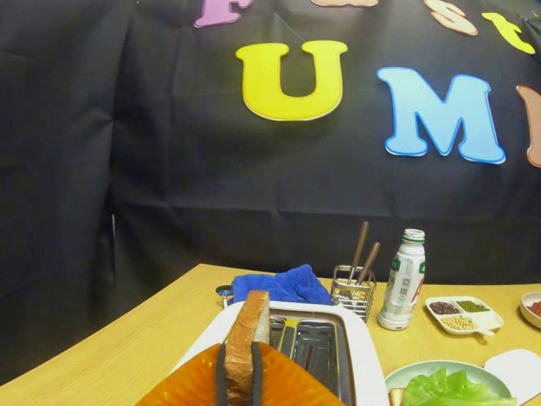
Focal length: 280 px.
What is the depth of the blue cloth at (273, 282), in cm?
51.9
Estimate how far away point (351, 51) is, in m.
0.588
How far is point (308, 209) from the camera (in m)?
0.722
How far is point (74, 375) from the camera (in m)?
0.303
